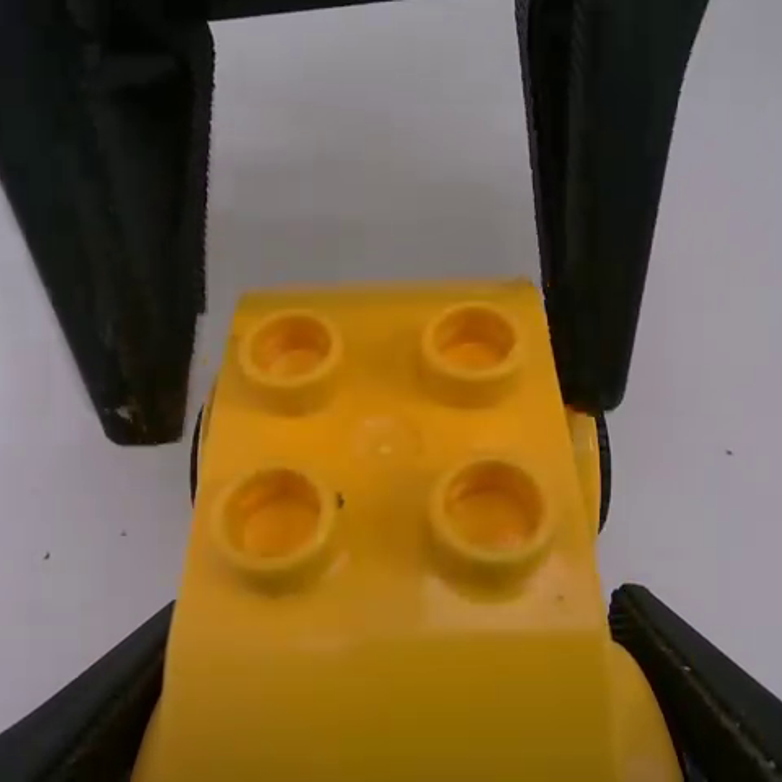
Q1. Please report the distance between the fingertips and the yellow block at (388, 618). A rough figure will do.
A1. 5 centimeters

